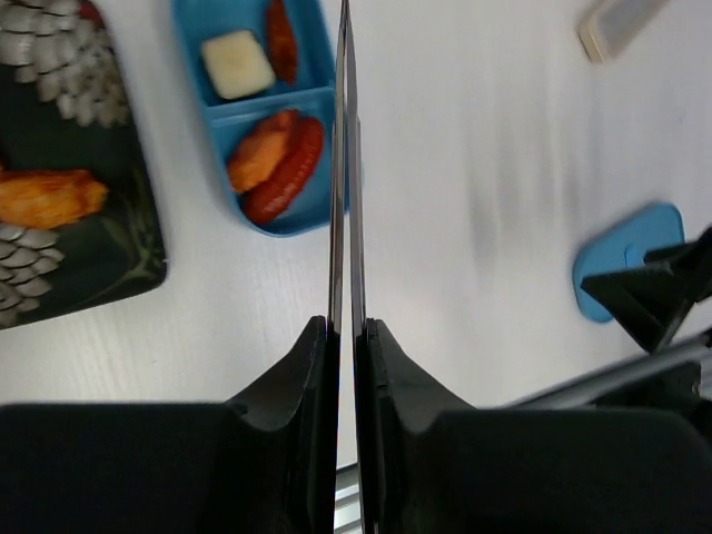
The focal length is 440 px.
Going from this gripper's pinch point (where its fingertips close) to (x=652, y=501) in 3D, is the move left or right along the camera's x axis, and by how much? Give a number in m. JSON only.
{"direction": "right", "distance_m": 0.023}

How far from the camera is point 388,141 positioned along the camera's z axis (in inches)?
15.04

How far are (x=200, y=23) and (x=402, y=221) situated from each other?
22.2cm

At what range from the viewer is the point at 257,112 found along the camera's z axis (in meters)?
0.325

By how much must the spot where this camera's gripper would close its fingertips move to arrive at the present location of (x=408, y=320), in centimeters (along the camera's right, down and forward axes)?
(5.1, 2.8, 26.6)

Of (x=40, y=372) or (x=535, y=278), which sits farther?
(x=535, y=278)

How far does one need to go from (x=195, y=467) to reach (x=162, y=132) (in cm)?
32.7

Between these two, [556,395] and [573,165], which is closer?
[573,165]

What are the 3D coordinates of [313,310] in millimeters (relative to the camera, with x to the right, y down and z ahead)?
(-39, 34, 376)

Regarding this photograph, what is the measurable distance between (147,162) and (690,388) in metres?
0.724

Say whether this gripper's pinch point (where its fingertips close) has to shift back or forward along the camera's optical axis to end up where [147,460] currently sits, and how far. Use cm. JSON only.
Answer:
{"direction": "back", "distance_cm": 11.8}

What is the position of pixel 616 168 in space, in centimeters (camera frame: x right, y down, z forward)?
(30.1, -11.9, 49.9)

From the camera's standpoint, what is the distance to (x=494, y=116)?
422 mm

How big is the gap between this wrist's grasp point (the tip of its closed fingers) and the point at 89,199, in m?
0.221

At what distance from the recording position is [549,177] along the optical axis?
18.14 inches

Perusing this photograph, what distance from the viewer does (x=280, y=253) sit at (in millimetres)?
358

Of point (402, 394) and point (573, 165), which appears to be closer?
point (402, 394)

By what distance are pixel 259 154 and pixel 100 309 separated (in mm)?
161

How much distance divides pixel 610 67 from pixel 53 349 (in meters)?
0.593

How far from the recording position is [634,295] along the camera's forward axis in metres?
0.318

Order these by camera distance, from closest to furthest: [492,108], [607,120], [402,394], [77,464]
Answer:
[77,464] → [402,394] → [492,108] → [607,120]

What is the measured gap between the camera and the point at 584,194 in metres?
0.485

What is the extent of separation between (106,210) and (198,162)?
72mm

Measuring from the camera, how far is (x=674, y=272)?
11.28 inches

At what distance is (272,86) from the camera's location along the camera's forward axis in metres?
0.324

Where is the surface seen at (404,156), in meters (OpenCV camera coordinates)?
(0.042, -0.103, 0.390)

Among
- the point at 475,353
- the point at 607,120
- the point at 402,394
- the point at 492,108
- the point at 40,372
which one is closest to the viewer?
the point at 402,394
